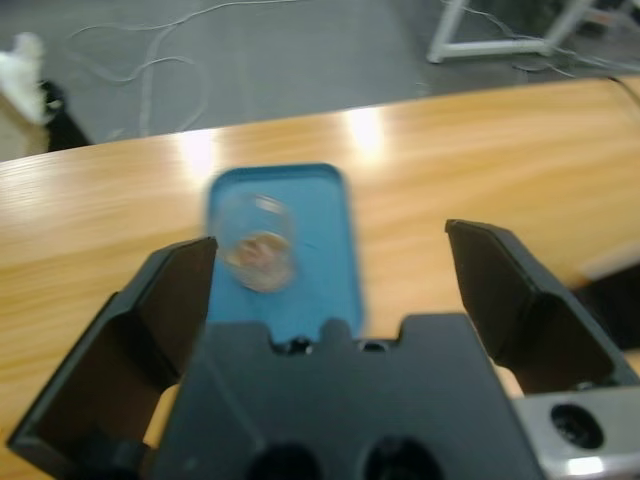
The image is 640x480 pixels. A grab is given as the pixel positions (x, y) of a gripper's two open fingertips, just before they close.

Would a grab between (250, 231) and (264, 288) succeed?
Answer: Yes

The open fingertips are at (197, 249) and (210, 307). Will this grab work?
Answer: No

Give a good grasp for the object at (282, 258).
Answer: [[224, 256], [292, 245]]

